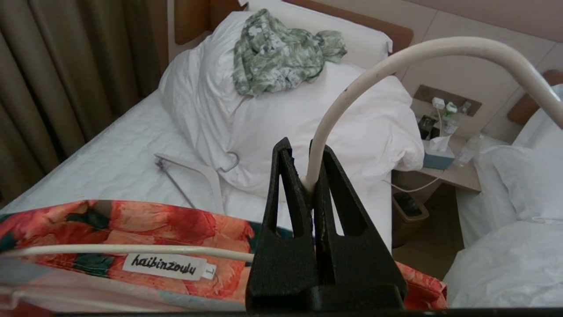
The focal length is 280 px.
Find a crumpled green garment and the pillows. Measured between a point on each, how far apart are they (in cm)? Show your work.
Crumpled green garment: at (276, 53), depth ≈ 96.7 cm
Pillows: at (281, 127), depth ≈ 95.5 cm
Difference in the image plane ≈ 25.6 cm
Depth difference = 96.7 − 95.5 = 1.2 cm
Distance = √(difference in the image plane² + depth difference²) = √(25.6² + 1.2²) = 25.6 cm
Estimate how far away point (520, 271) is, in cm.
97.2
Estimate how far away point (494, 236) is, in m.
1.115
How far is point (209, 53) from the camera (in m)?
1.040
